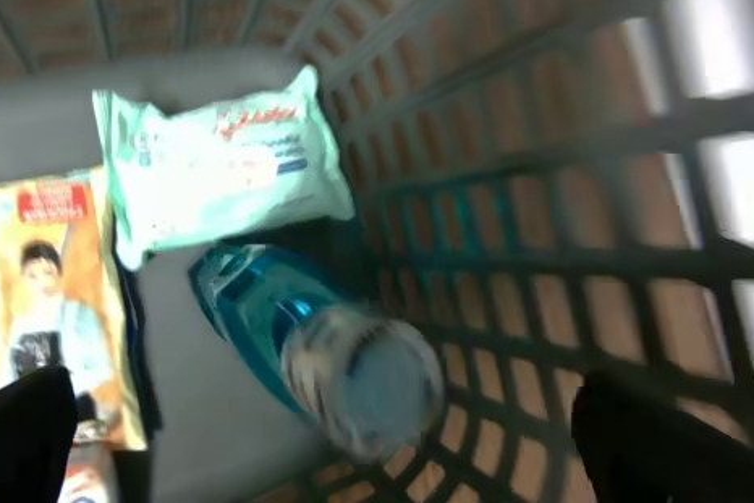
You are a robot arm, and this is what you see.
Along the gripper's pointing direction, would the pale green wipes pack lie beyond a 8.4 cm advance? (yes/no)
yes
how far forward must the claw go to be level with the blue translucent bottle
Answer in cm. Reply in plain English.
Estimated 1.8 cm.
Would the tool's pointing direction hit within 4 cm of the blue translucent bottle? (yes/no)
yes
